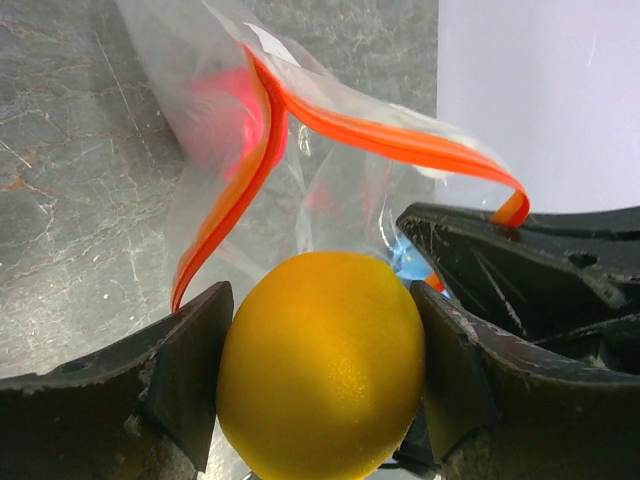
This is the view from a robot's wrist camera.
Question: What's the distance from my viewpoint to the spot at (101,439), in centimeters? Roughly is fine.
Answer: 6 centimeters

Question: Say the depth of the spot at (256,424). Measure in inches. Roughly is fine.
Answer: 4 inches

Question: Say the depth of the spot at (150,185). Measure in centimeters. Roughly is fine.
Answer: 28 centimeters

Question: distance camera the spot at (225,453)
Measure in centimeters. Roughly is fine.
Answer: 36 centimeters

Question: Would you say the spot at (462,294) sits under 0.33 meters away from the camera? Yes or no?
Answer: yes

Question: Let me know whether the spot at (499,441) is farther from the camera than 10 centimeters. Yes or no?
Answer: no

